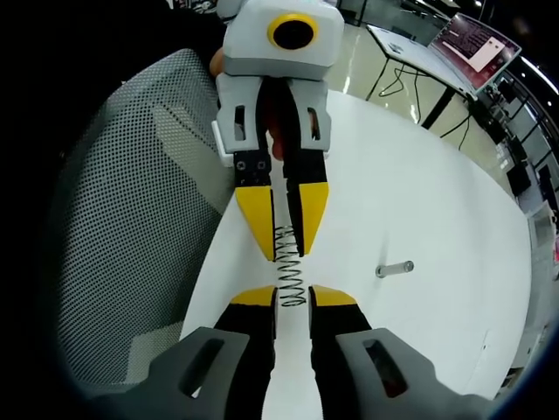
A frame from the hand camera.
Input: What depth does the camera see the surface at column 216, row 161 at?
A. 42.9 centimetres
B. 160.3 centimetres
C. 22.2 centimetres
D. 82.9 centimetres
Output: C
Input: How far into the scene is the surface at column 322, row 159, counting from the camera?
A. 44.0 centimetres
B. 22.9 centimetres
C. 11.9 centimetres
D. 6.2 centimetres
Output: C
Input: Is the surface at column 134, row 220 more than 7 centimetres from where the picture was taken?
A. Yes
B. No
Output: A
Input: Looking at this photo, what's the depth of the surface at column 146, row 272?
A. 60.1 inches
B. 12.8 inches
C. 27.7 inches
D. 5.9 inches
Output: D
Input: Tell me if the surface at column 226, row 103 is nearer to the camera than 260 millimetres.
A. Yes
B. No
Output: A
